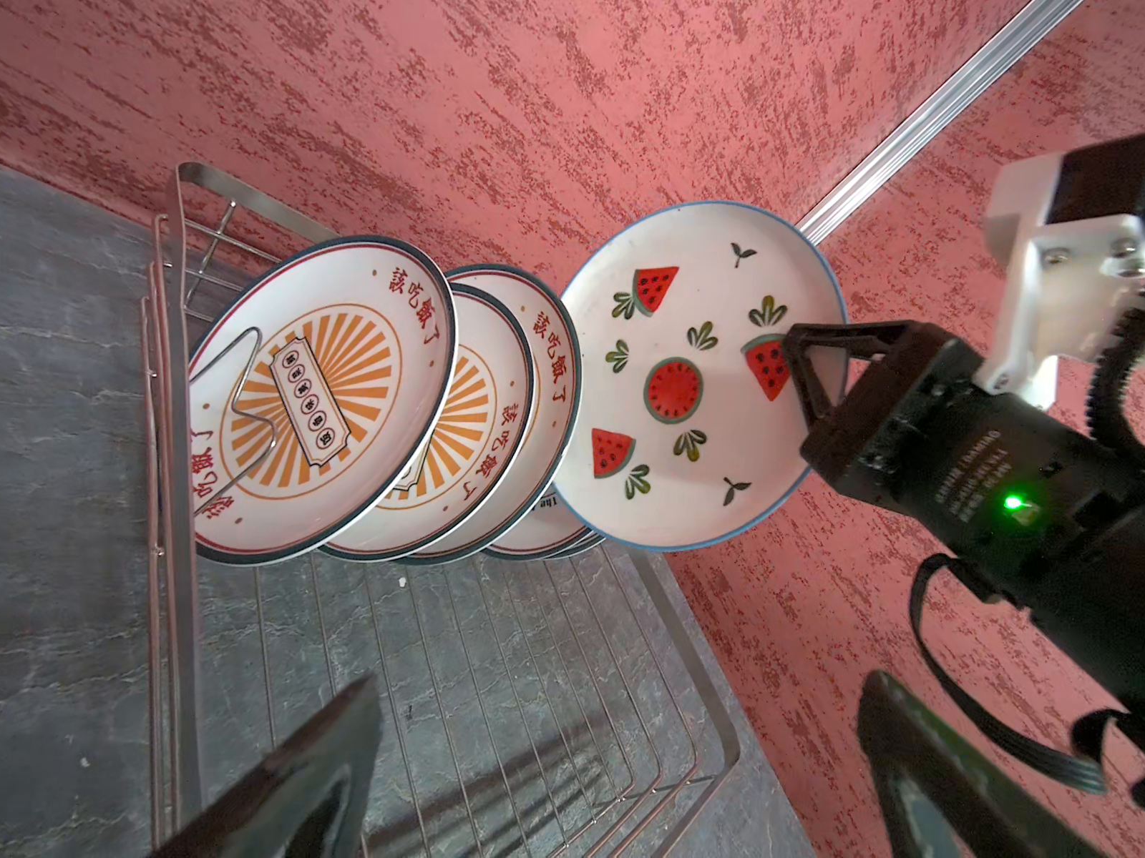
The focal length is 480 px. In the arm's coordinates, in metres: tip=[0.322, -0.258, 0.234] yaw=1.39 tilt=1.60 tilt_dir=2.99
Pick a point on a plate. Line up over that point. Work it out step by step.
Plate: at (685, 302)
Spot straight below the gripper: below the picture
Gap right in the picture ≈ 0.012 m
Gap up in the picture ≈ 0.249 m
Picture right, in the arm's axes = (cos(yaw), sin(yaw)) = (cos(1.39), sin(1.39)) = (0.180, 0.984)
Picture up, in the arm's axes = (-sin(yaw), cos(yaw)) = (-0.984, 0.180)
Move = gap right × picture right + gap up × picture up = 0.012 × (0.180, 0.984) + 0.249 × (-0.984, 0.180) = (-0.243, 0.057) m
New position = tip + move = (0.322, -0.258) + (-0.243, 0.057) = (0.079, -0.201) m
Distance to move = √((-0.243)² + 0.057²) = 0.250 m
Lined up already (within 0.02 m)? 0.250 ≥ 0.02, so no
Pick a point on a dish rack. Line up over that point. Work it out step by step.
Dish rack: at (561, 743)
Spot straight below the gripper: below the picture
Gap right in the picture ≈ 0.170 m
Gap up in the picture ≈ 0.181 m
Picture right, in the arm's axes = (cos(yaw), sin(yaw)) = (cos(1.39), sin(1.39)) = (0.180, 0.984)
Picture up, in the arm's axes = (-sin(yaw), cos(yaw)) = (-0.984, 0.180)
Move = gap right × picture right + gap up × picture up = 0.170 × (0.180, 0.984) + 0.181 × (-0.984, 0.180) = (-0.148, 0.200) m
New position = tip + move = (0.322, -0.258) + (-0.148, 0.200) = (0.174, -0.058) m
Distance to move = √((-0.148)² + 0.200²) = 0.249 m
Lined up already (within 0.02 m)? 0.249 ≥ 0.02, so no
